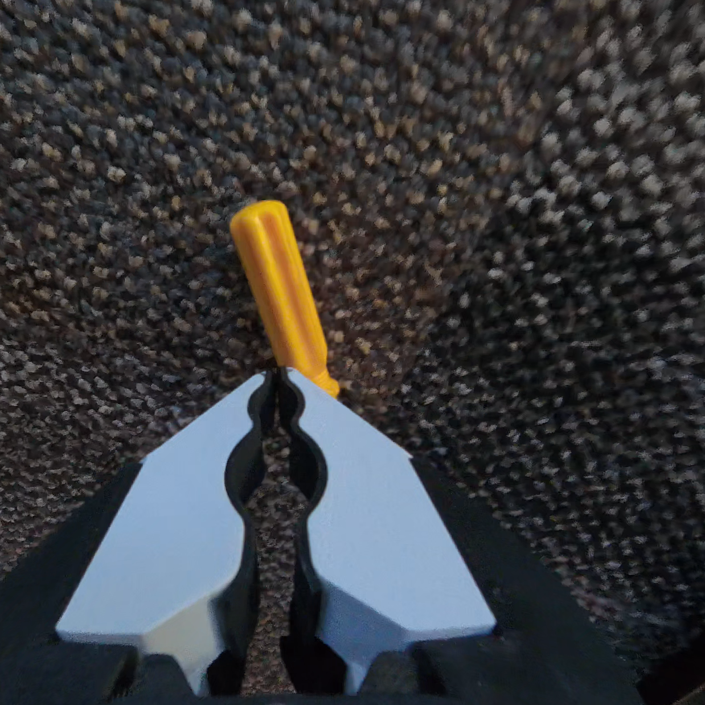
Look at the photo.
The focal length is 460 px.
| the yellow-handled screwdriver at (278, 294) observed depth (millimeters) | 145 |
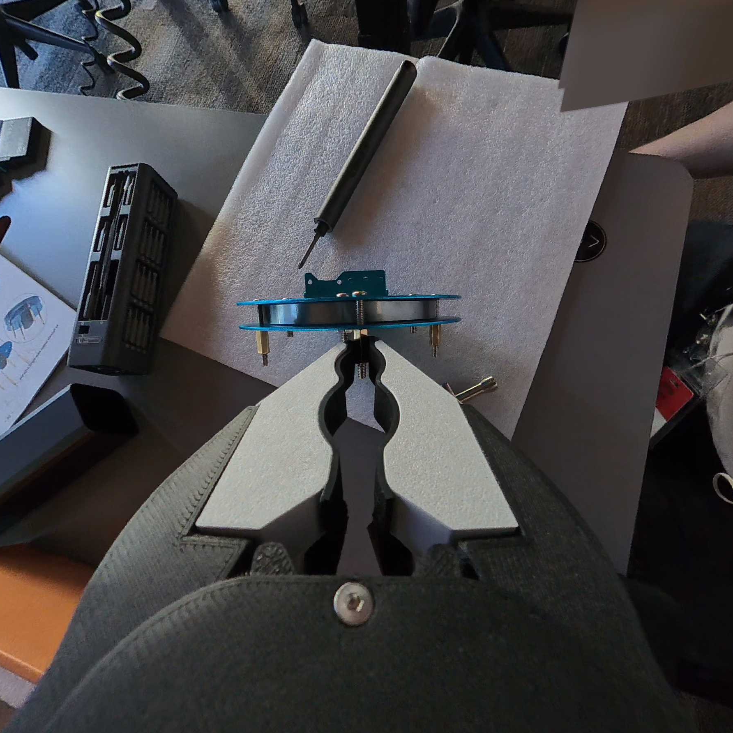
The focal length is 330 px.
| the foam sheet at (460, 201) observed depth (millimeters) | 254 |
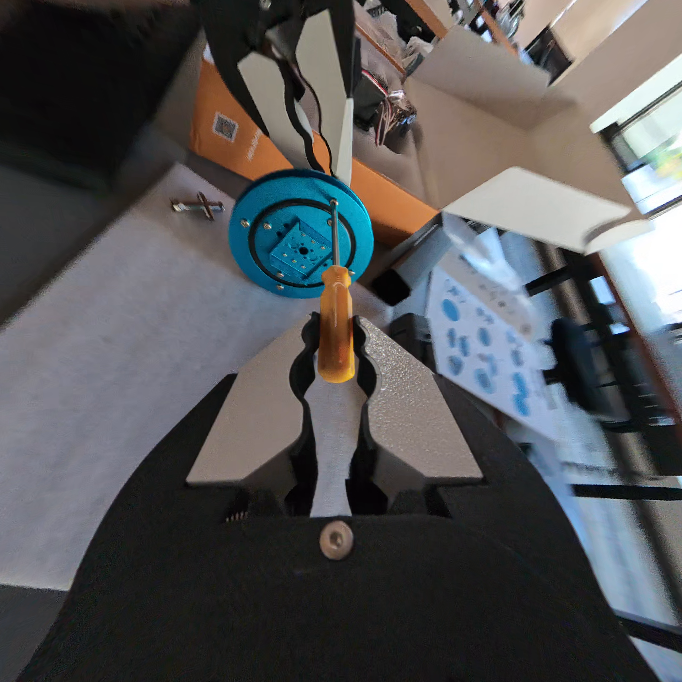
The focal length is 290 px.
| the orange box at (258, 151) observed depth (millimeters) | 292 |
